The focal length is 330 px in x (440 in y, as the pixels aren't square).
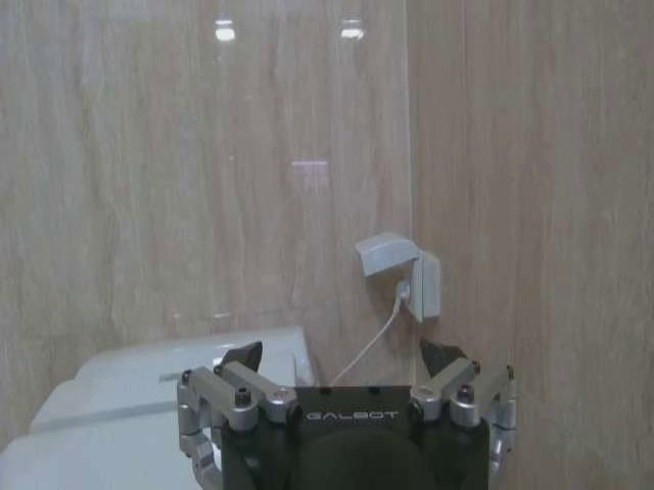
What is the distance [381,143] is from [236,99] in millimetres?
324

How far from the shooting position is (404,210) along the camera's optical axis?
741mm

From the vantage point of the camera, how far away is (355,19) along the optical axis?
726 mm

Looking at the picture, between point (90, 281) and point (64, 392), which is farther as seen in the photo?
point (90, 281)

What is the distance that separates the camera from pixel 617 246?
0.964 feet

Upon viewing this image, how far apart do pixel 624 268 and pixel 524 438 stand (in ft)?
0.742

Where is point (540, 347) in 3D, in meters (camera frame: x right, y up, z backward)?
(0.252, -0.087, -0.397)

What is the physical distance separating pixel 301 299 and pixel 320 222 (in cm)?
13.5

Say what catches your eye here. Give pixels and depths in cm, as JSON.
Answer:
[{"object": "wall socket", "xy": [417, 287], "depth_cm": 65.4}]

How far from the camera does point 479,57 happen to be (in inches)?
19.21

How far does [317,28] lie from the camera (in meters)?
0.720

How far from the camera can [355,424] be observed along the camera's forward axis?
120 millimetres

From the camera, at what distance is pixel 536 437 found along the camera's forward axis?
0.412 m

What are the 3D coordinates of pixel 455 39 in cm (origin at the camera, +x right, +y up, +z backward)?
(20.9, 27.0, -55.6)

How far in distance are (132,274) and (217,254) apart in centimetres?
17.9

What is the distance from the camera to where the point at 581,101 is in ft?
1.052

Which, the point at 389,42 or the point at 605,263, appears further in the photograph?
the point at 389,42

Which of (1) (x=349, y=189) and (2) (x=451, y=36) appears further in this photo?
(1) (x=349, y=189)
